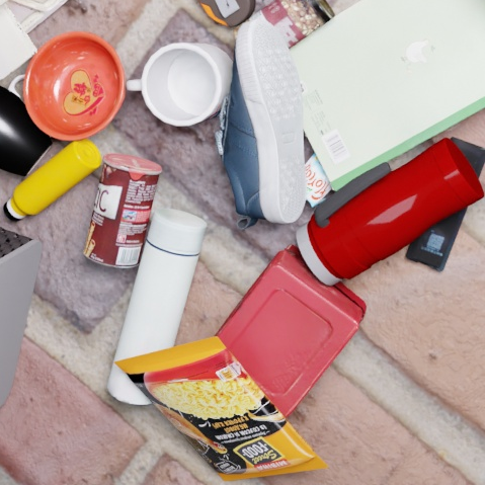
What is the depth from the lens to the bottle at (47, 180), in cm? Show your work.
Opposite edges: (6, 215), (96, 146)
True size parallel to the image plane ≈ 13.7 cm
Size in pixels = √((96 - 6)² + (215 - 146)²) = 113 px
Focal length ≈ 930 px
Depth = focal length × true size / size in pixels = 930 × 13.7 / 113 = 112.8 cm
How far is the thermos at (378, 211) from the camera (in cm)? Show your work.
Opposite edges: (304, 263), (475, 168)
True size parallel to the image plane ≈ 21.3 cm
Size in pixels = √((475 - 304)² + (263 - 168)²) = 196 px
Depth = focal length × true size / size in pixels = 930 × 21.3 / 196 = 101.1 cm
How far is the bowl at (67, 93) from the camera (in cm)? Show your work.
Opposite edges: (73, 31), (73, 141)
True size parallel to the image plane ≈ 13.1 cm
Size in pixels = 141 - 31 = 110 px
Depth = focal length × true size / size in pixels = 930 × 13.1 / 110 = 110.8 cm
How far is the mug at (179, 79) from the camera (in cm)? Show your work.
Opposite edges: (126, 82), (230, 82)
True size parallel to the image plane ≈ 11.9 cm
Size in pixels = 230 - 126 = 104 px
Depth = focal length × true size / size in pixels = 930 × 11.9 / 104 = 106.4 cm
